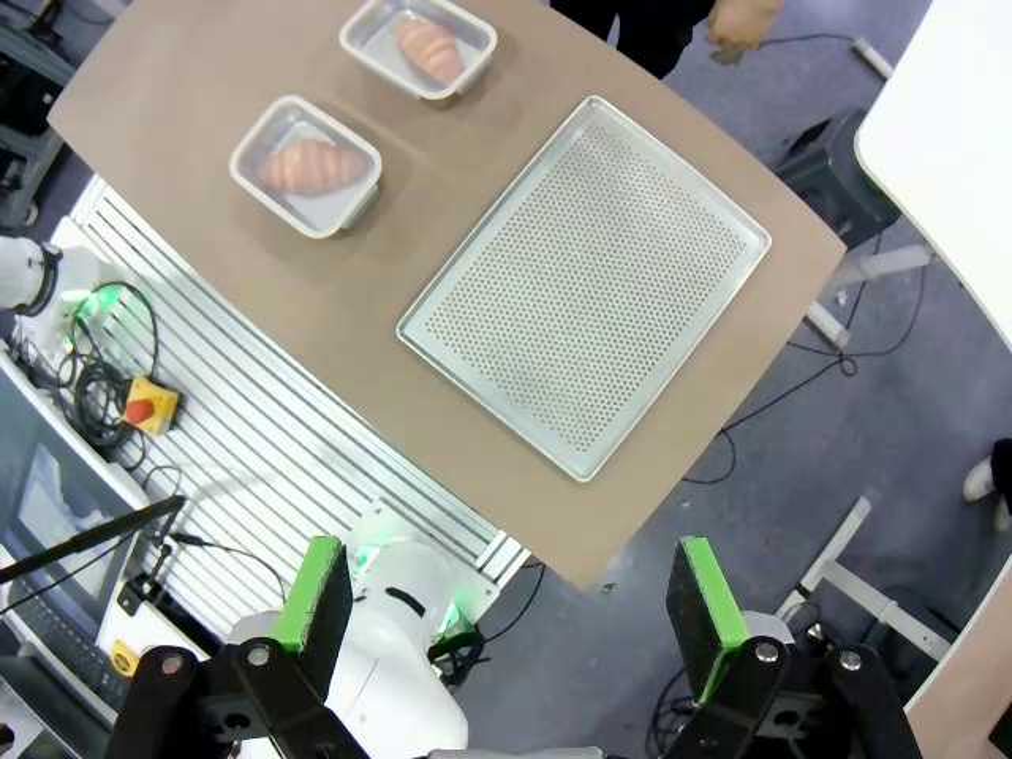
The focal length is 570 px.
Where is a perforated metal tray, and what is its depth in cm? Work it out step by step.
Location: (584, 286)
Edge pixels: (491, 209), (682, 363)
Span in the image = √((682 - 491)² + (363 - 209)²) = 245 px
True span ≈ 30.6 cm
Depth = focal length × true span / span in the image = 570 × 30.6 / 245 = 71.2 cm
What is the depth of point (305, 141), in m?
0.665
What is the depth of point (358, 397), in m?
0.708
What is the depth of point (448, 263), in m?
0.689
